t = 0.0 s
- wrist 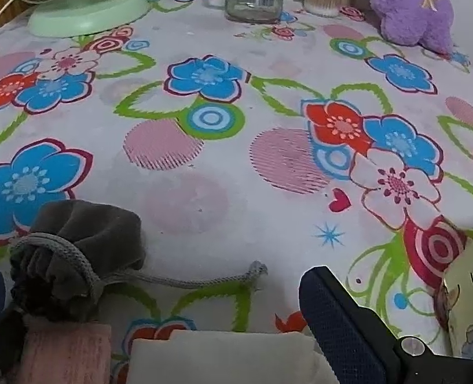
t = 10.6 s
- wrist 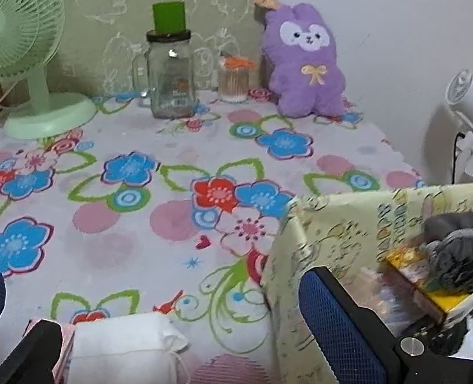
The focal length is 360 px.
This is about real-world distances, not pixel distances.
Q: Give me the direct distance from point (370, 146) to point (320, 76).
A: 14.3 centimetres
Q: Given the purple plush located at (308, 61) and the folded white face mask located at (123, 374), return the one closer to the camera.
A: the folded white face mask
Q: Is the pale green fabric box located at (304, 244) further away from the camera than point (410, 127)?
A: no
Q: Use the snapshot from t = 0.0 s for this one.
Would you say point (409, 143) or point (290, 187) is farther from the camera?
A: point (409, 143)
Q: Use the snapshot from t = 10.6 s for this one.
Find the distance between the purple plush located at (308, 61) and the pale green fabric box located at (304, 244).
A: 44.2 centimetres
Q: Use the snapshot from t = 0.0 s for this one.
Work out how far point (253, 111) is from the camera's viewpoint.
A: 26.8 centimetres
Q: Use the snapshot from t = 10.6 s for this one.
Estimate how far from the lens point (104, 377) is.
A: 19.6 centimetres
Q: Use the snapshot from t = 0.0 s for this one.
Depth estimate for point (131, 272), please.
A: 15.6 centimetres
